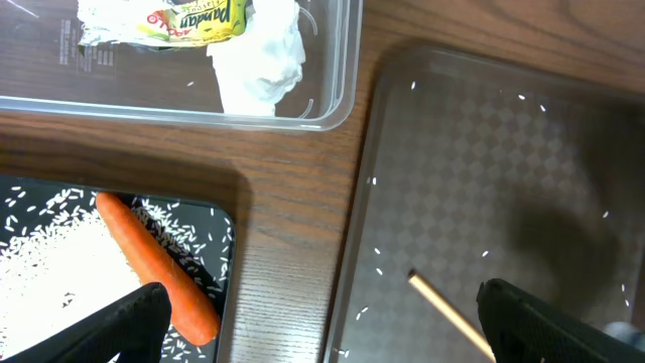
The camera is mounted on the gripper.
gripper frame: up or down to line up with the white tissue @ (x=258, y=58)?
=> Up.
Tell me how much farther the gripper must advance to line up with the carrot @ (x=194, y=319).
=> 10.4 cm.
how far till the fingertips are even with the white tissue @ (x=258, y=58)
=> 19.1 cm.
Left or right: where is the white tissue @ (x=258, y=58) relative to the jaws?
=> Left.
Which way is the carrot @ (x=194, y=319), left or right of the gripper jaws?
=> Left.
